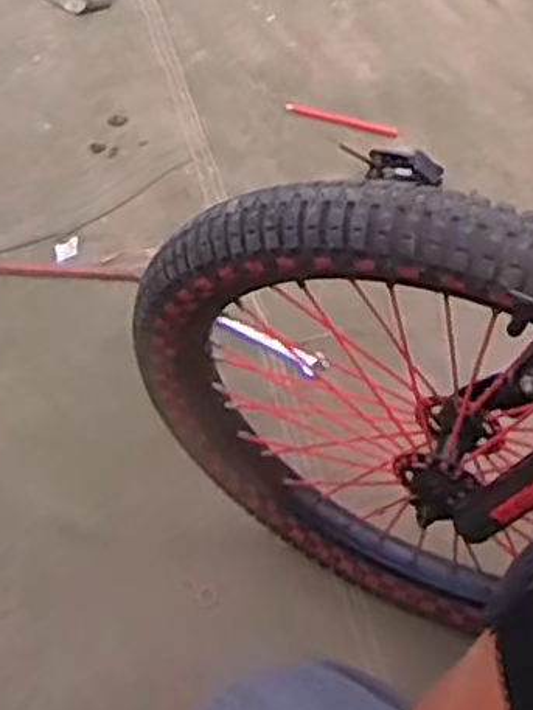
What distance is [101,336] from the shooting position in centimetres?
103.5

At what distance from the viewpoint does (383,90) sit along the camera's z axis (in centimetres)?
115.4

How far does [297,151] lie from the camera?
1.109 meters

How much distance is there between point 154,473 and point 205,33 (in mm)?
566

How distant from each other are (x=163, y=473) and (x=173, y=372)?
0.708ft

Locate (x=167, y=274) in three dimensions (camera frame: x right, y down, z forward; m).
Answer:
(-0.067, -0.055, 0.655)

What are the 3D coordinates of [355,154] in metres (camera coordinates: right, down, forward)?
(0.099, -0.225, 1.074)

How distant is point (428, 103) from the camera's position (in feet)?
3.726

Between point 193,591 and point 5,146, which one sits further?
point 5,146

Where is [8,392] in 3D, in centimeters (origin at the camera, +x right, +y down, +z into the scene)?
(-27.8, 3.8, 107.1)

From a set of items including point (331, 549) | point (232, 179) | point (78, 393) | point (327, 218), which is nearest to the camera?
point (327, 218)

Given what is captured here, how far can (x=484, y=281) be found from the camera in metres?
0.518

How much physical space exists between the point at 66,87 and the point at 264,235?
2.290 feet

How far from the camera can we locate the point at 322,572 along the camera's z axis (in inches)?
36.32

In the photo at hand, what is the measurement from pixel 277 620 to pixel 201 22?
0.716 meters

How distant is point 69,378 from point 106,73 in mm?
398

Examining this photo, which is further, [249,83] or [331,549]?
[249,83]

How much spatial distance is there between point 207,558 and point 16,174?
1.650 ft

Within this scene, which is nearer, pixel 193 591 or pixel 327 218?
pixel 327 218

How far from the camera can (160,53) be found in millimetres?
1178

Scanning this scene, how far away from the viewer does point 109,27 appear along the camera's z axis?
1.199 meters

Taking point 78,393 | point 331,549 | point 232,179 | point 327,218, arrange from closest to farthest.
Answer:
point 327,218 → point 331,549 → point 78,393 → point 232,179

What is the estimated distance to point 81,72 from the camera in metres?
1.177
